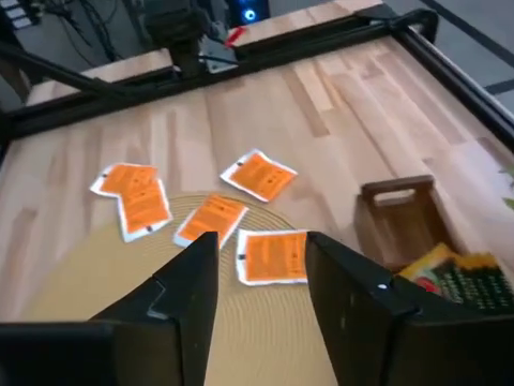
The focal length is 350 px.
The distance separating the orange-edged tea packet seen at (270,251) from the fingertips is 28.2cm.
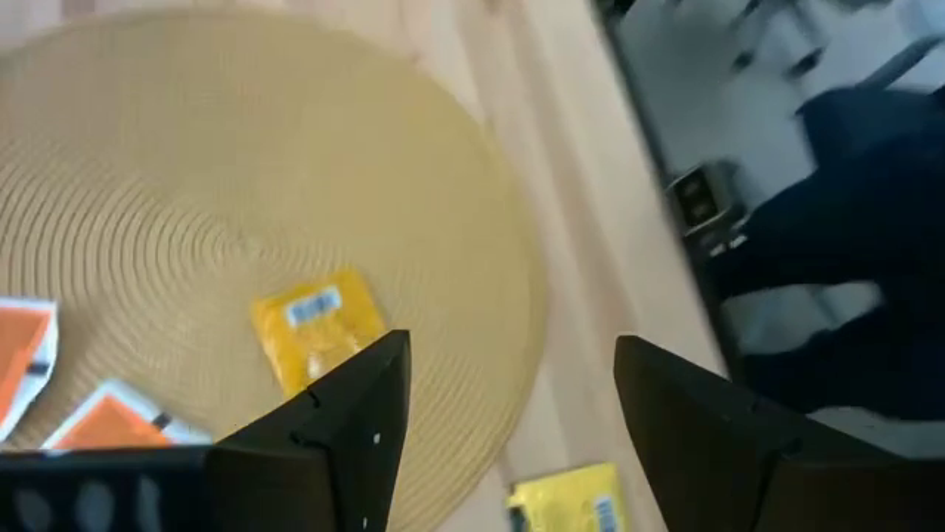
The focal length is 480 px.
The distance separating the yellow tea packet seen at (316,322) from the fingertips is 19.5cm.
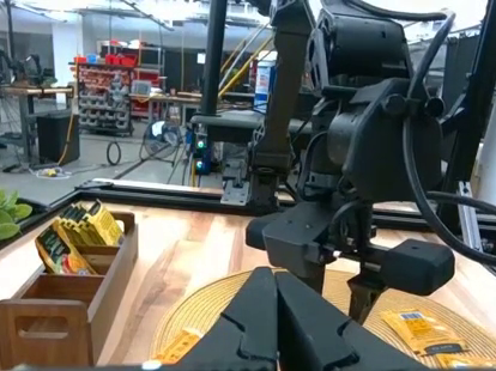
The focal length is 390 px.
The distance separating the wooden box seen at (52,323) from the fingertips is 27.9cm.
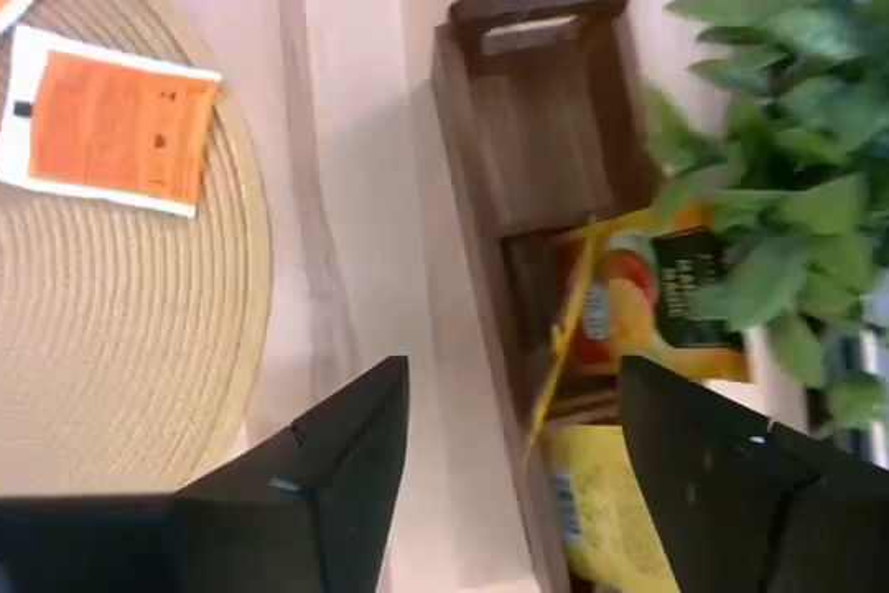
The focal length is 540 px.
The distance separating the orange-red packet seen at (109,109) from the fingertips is 22.6cm.
